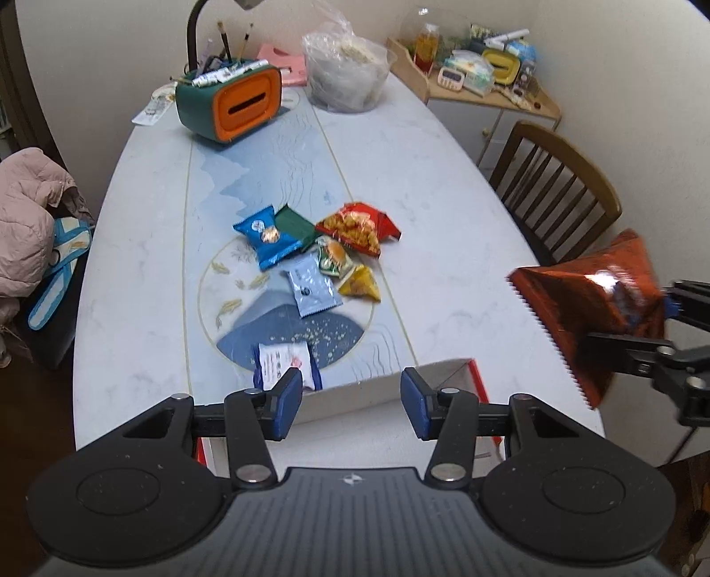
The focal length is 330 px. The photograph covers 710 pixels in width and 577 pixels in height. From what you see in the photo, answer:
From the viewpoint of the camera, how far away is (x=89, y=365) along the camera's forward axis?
34.9 cm

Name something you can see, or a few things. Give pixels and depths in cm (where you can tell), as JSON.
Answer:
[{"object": "red-edged box", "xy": [444, 373], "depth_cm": 34.5}, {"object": "white-and-blue packet", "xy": [284, 364]}, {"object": "table", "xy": [444, 187], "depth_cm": 61.3}]

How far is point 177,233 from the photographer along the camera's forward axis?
1.571 feet

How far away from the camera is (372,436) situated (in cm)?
36.4

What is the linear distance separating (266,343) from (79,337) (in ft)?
0.97

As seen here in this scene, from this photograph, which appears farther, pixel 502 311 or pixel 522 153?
pixel 522 153

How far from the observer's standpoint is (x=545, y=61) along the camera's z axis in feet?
2.88

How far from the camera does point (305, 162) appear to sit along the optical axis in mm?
601

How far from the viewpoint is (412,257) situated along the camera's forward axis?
511 millimetres

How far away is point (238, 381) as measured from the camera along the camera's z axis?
0.38 m

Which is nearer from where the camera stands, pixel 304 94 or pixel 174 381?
pixel 174 381

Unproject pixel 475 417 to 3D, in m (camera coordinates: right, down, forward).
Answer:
(0.034, 0.033, 0.082)

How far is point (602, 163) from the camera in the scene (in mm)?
826

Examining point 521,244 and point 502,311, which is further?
point 521,244

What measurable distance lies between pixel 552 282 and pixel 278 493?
0.506ft

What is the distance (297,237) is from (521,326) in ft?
1.22

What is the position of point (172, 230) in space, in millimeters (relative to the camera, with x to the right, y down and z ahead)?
(-293, -107, 482)

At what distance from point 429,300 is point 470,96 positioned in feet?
2.46
